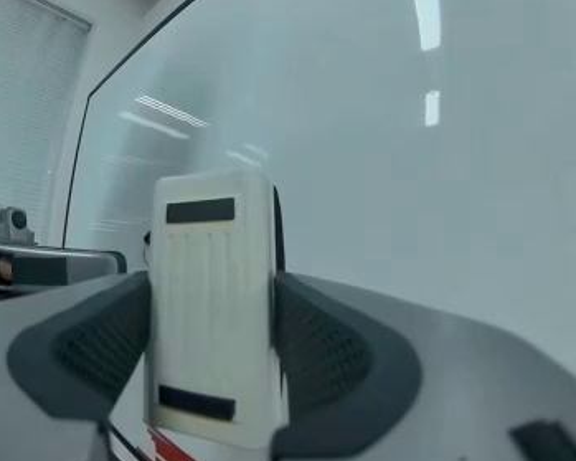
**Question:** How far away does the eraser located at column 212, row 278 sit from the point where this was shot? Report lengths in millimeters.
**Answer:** 97 mm.

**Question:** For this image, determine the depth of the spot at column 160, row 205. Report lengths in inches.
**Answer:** 3.8 in.

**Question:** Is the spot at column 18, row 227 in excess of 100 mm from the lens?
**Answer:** Yes.

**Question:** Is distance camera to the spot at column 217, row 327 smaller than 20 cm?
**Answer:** Yes.

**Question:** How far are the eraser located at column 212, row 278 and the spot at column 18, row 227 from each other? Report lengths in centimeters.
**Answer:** 20.8 cm.

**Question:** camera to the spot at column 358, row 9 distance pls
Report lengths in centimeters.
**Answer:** 21.0 cm.

